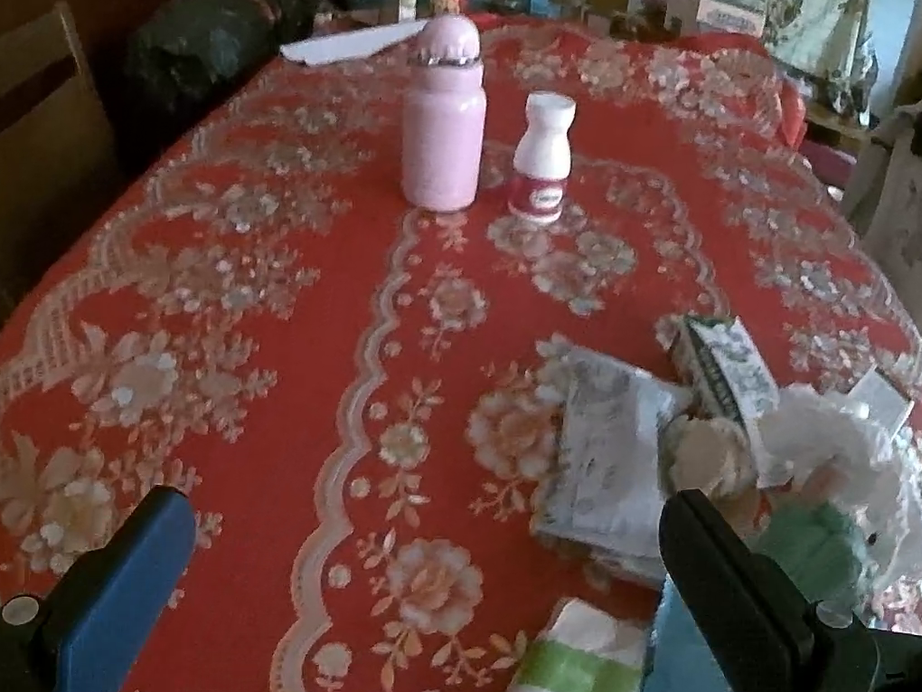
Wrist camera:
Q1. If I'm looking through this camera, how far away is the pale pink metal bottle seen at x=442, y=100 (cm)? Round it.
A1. 40 cm

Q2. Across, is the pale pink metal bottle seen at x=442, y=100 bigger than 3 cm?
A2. yes

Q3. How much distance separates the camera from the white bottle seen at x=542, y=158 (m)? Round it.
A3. 0.43 m

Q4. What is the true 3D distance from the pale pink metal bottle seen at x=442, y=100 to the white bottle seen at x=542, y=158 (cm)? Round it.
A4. 9 cm

